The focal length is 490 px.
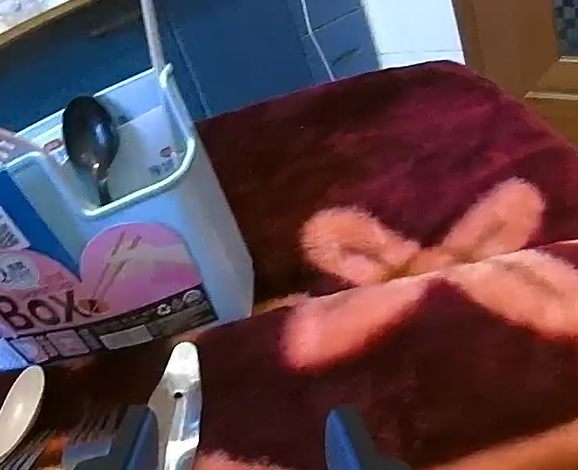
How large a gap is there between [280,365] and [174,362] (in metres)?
0.048

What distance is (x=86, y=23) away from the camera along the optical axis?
72.1cm

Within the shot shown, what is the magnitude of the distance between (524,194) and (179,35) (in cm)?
81.0

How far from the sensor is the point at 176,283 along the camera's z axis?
8.56 inches

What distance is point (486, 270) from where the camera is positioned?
0.200 meters

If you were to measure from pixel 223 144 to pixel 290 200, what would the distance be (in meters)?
0.152

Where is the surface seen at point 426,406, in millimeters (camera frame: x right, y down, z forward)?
(49, 58, 157)

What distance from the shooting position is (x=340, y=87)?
0.476m

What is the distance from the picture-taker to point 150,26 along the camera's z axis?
20.2 cm

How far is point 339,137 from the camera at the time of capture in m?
0.369

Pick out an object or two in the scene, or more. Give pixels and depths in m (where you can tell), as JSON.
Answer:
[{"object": "dark spoon", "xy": [92, 142], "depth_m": 0.222}, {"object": "blanket", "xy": [475, 261]}, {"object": "pale blue utensil holder", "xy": [73, 250], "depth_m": 0.196}, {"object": "cream spoon", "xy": [13, 419], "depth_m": 0.197}]

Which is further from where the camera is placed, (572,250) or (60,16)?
(60,16)

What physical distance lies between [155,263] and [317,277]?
9.4 cm

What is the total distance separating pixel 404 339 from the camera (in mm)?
185

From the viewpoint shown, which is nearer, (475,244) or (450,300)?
(450,300)

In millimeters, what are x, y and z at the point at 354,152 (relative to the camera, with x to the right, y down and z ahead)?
(47, -59, 339)

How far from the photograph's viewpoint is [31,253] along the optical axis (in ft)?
0.633

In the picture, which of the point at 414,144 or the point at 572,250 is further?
the point at 414,144
